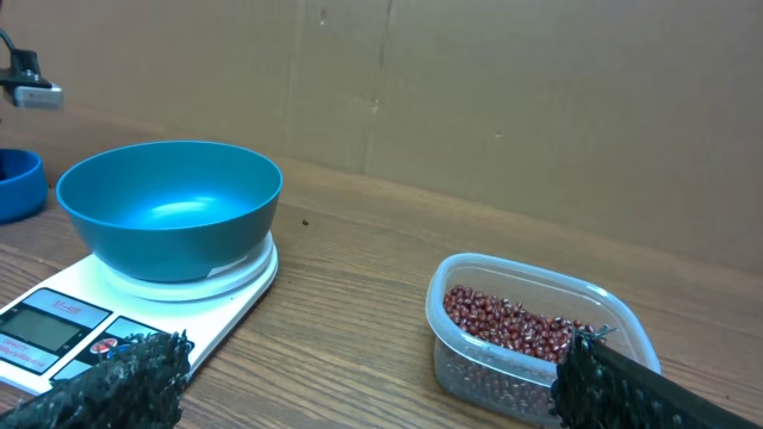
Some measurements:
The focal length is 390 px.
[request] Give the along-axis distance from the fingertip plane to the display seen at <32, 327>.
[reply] 14.1 centimeters
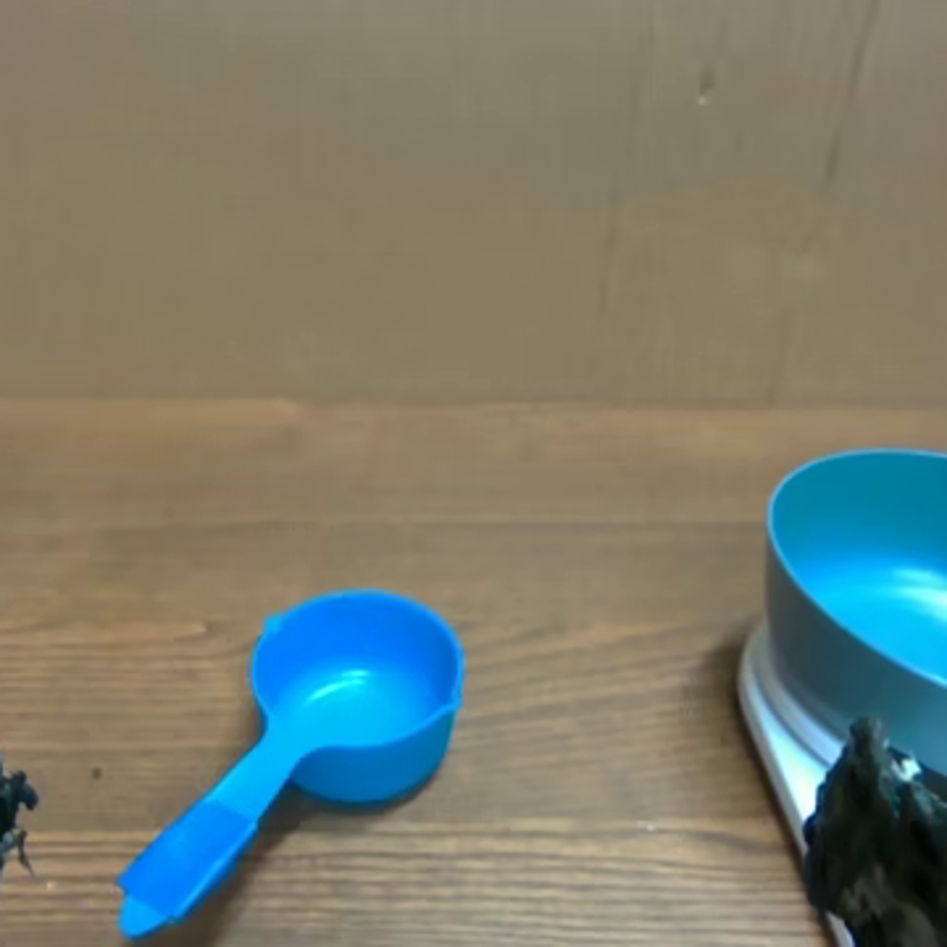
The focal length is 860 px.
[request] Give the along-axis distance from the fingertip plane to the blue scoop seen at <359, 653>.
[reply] 24.4 centimeters
